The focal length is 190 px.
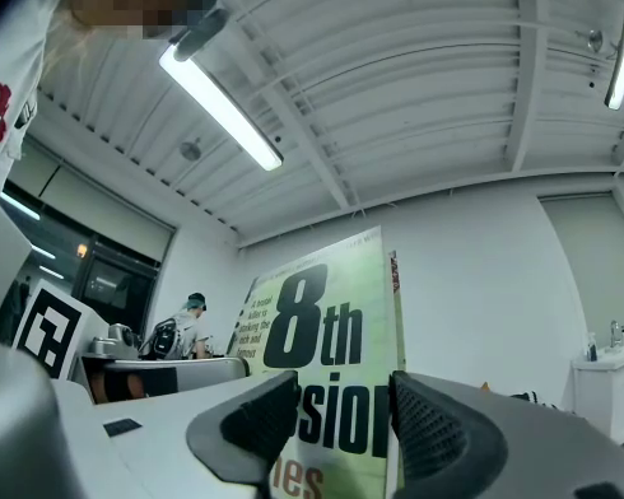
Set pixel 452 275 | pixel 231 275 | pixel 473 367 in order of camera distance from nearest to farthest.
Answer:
1. pixel 473 367
2. pixel 452 275
3. pixel 231 275

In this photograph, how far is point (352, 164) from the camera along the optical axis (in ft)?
6.567

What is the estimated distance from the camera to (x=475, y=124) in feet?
4.286

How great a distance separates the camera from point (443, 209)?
1.824m

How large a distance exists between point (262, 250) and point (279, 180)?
1226 mm

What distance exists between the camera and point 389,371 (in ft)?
0.267

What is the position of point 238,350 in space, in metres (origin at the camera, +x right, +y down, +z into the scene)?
(-0.064, 0.083, 0.147)

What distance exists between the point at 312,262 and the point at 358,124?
6.251 feet

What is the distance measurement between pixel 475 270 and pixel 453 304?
15.66 inches

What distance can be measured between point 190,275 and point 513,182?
4.175 meters

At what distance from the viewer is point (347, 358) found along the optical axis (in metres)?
0.095

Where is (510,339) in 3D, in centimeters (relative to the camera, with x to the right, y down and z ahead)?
(158.7, 68.0, 96.5)

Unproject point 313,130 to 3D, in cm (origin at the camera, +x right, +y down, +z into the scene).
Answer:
(-0.9, -111.1, 171.6)

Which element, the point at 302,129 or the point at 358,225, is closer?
the point at 302,129

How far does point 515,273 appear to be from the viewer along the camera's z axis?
3.811ft

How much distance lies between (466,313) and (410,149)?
1669 millimetres

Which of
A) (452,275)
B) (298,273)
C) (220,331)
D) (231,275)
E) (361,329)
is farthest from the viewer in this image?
(231,275)

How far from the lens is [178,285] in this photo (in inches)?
90.32

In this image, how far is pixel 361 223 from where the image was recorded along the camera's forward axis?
2322 millimetres

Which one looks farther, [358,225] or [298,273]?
[358,225]

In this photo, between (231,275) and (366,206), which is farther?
(231,275)

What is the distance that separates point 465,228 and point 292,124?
1.873m

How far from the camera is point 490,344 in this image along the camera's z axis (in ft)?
3.421
